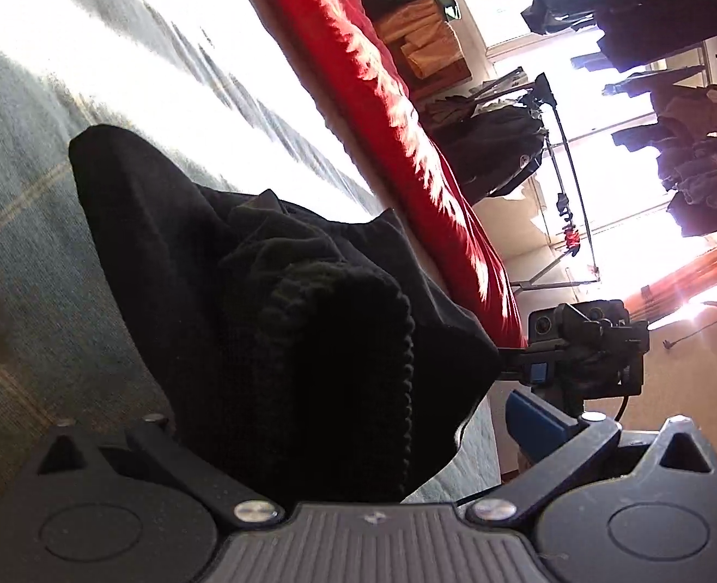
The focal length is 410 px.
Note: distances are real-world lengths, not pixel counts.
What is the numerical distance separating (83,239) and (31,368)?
0.237 ft

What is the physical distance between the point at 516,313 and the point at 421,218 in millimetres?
564

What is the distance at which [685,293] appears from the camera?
175.7 centimetres

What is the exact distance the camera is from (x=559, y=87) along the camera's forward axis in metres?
2.163

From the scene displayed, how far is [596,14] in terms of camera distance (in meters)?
1.347

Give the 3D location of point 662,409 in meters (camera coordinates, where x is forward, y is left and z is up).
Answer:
(1.567, -1.534, -0.595)

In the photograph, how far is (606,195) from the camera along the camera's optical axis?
2614mm

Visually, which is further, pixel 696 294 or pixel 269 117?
pixel 696 294

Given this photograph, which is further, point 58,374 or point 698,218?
point 698,218

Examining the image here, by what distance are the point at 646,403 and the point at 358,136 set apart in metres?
1.930

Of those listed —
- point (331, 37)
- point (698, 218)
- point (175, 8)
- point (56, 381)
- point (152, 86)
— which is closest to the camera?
point (56, 381)

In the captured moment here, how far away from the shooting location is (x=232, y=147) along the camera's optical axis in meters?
0.336

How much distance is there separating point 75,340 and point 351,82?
0.676 metres

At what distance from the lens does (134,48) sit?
237 mm

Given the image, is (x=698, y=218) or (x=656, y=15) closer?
(x=656, y=15)

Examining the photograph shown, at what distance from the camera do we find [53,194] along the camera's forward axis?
0.157m

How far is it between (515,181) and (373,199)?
1.779 meters

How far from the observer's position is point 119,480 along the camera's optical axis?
62 millimetres

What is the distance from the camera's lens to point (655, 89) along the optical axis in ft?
5.119

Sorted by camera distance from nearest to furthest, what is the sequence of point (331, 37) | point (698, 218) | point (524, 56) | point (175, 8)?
point (175, 8)
point (331, 37)
point (698, 218)
point (524, 56)

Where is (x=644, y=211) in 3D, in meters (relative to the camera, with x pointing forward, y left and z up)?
(2.631, -2.285, 0.650)

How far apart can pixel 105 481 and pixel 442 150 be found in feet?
6.442

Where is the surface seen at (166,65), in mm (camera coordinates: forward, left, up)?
(272, 161, 186)
